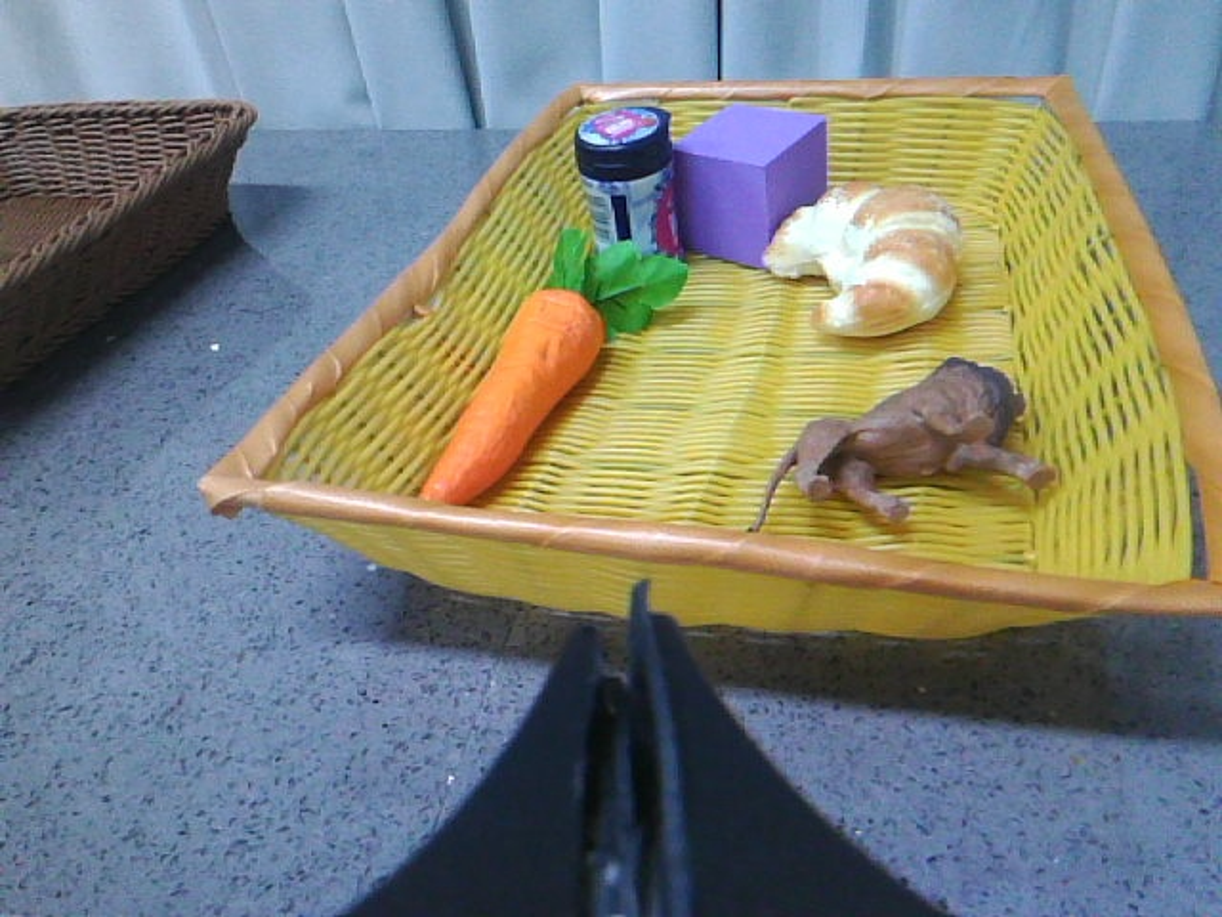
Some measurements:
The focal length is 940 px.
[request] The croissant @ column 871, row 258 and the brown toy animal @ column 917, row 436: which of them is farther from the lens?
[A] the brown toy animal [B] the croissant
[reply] B
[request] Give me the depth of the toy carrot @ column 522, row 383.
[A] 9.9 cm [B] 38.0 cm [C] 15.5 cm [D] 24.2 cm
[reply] B
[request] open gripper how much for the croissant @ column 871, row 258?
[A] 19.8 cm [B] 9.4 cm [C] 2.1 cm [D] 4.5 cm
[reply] B
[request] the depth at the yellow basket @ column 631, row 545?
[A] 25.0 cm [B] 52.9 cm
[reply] A
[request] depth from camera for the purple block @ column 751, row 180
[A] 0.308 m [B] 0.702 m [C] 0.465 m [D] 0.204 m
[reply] C
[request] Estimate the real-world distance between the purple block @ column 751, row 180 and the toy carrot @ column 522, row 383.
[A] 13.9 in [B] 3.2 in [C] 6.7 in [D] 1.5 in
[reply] C
